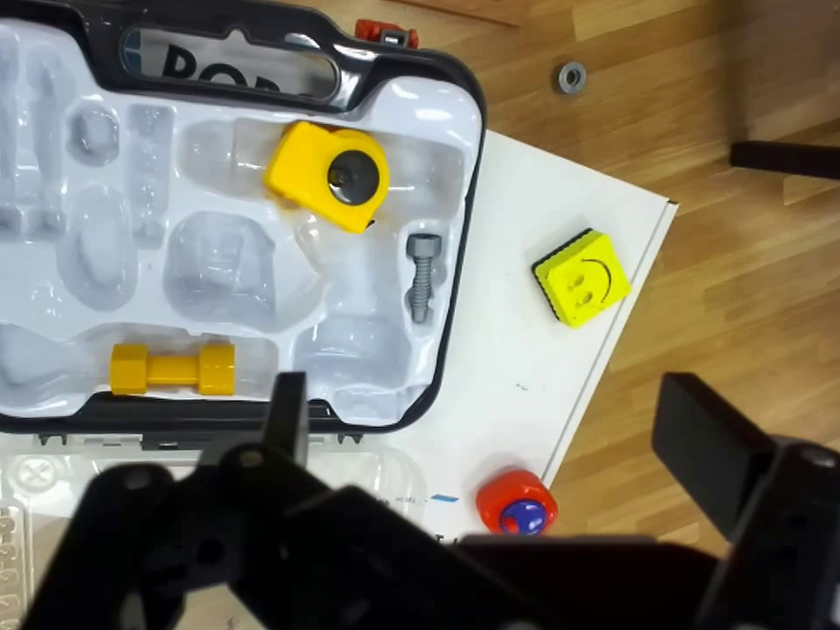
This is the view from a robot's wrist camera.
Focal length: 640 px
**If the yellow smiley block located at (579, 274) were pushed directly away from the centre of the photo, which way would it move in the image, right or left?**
right

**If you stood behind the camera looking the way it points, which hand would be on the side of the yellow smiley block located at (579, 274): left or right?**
right

